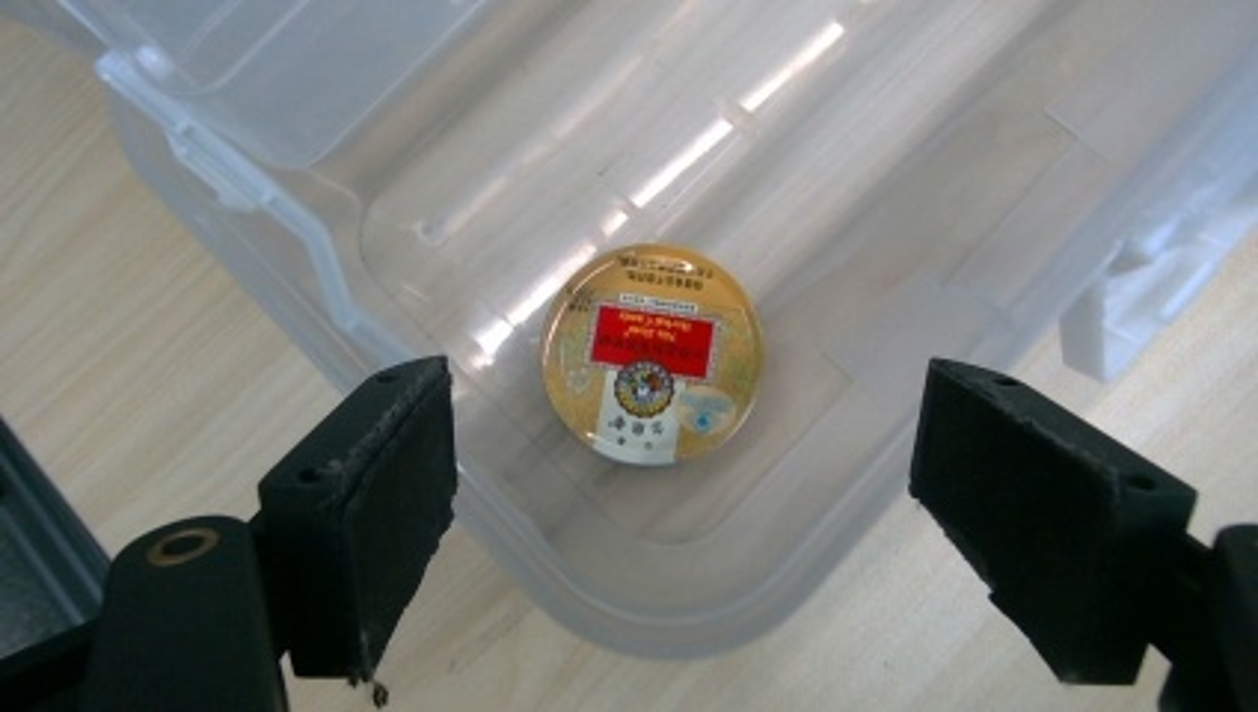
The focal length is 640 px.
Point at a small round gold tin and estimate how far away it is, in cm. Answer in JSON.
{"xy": [654, 354], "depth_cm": 19.9}
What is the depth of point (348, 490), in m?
0.07
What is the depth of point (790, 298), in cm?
22.6
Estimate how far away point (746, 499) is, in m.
0.21
